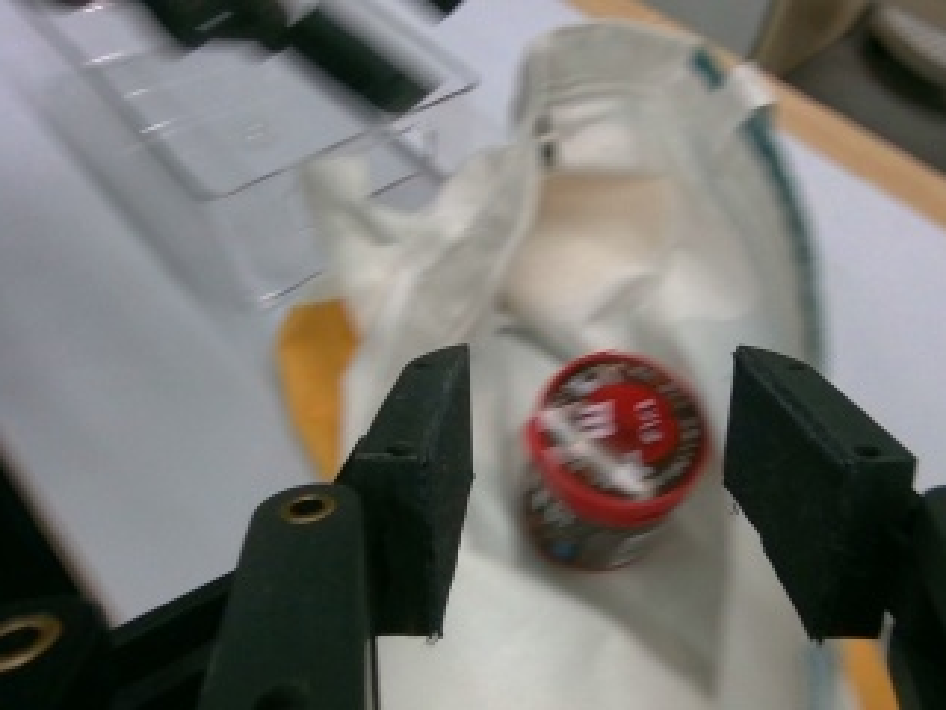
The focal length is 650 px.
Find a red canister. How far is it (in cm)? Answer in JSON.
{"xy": [613, 430], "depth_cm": 22.9}
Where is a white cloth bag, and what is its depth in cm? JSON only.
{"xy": [610, 235], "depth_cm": 30.9}
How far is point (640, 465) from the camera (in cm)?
22.2
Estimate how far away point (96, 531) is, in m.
0.26
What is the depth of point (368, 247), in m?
0.29
